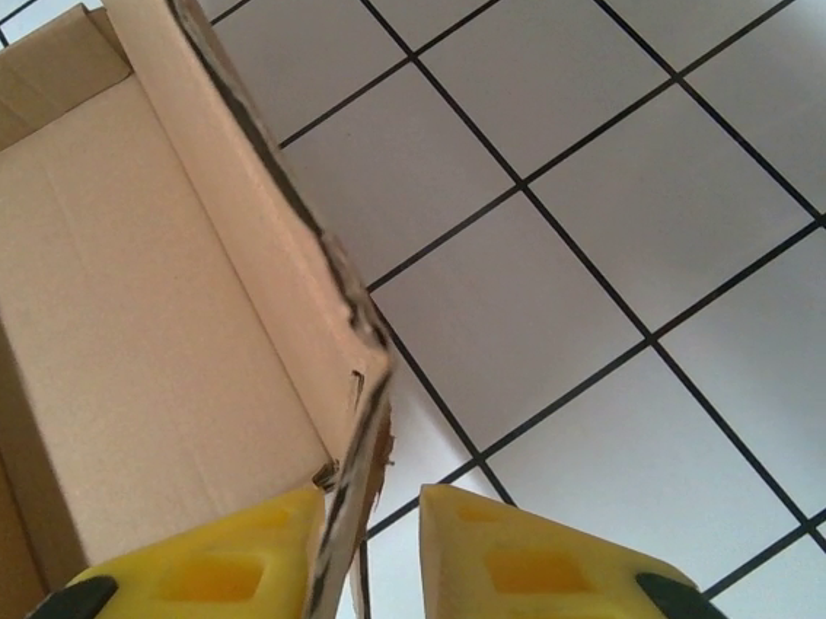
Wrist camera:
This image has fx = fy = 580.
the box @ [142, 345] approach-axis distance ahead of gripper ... 20.1 cm
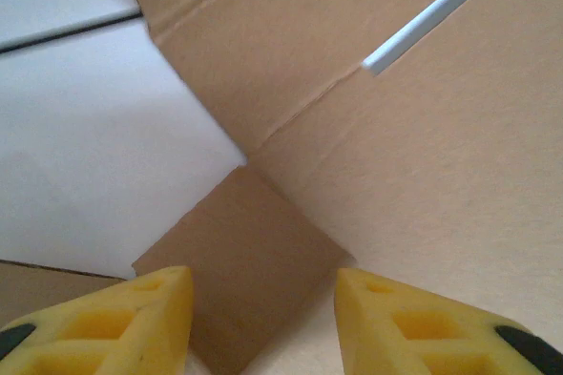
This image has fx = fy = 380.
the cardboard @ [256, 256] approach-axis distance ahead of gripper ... 0.9 cm
